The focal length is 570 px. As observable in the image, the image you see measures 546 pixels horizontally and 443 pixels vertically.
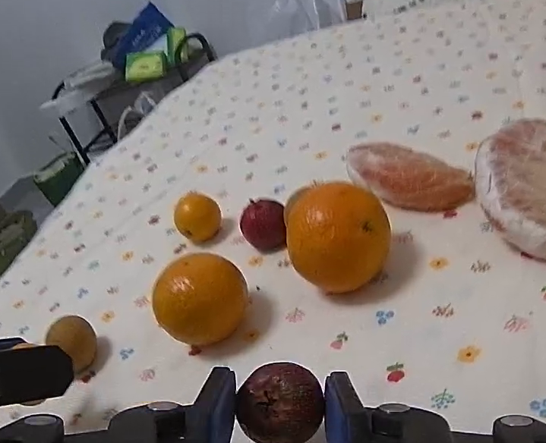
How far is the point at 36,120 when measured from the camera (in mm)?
2428

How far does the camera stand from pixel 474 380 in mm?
171

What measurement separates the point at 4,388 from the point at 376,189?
0.18 meters

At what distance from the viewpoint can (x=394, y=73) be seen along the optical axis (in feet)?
1.29

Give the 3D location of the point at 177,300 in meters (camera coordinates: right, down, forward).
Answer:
(-0.038, 0.031, 0.221)

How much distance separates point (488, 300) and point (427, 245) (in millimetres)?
44

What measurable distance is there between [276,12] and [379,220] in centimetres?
146.6

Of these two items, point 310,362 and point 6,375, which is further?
point 310,362

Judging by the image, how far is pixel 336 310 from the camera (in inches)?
8.79

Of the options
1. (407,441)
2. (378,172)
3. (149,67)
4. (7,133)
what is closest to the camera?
(407,441)

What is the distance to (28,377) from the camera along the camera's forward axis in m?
0.16

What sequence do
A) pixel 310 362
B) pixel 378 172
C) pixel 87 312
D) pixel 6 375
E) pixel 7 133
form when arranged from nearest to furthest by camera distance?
pixel 6 375 → pixel 310 362 → pixel 378 172 → pixel 87 312 → pixel 7 133

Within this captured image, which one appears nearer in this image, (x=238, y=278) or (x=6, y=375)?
(x=6, y=375)

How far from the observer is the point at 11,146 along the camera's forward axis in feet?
8.45

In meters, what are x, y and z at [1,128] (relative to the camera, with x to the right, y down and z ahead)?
(-1.321, -0.463, 2.520)

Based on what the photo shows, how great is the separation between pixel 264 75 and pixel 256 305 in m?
0.30

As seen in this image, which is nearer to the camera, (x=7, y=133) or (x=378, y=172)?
(x=378, y=172)

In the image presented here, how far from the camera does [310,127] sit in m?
0.37

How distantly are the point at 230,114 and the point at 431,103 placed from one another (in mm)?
170

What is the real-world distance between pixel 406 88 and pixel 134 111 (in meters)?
1.66

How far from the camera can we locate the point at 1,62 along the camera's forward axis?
2269mm

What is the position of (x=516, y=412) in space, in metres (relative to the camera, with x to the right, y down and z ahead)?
(0.074, 0.057, 0.154)

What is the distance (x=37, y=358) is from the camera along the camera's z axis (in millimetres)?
167
